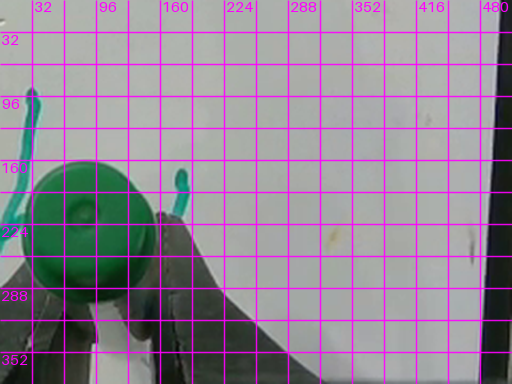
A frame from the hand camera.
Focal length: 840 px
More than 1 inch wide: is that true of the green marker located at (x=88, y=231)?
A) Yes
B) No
B
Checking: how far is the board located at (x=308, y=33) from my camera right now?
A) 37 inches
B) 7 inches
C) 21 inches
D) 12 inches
B
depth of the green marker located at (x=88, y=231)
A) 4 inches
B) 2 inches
A
